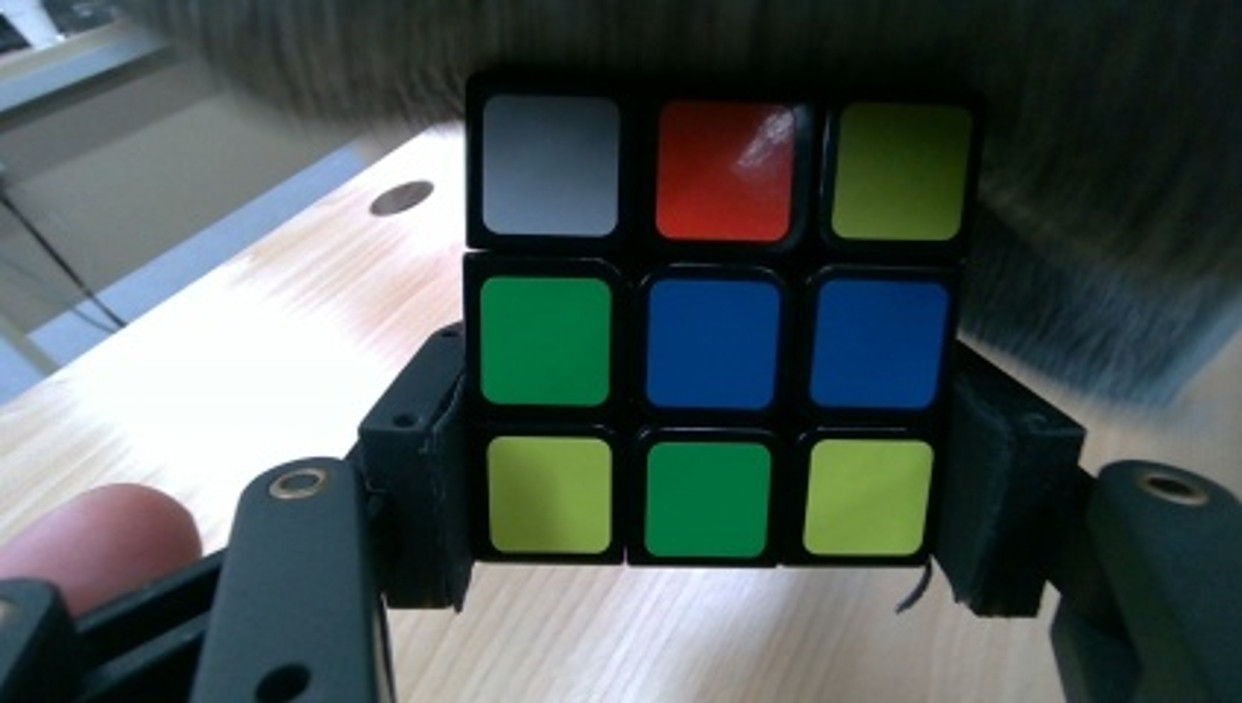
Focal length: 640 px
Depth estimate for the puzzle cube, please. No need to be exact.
Its depth is about 0.08 metres.

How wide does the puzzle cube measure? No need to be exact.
Around 0.06 metres, I'd say.

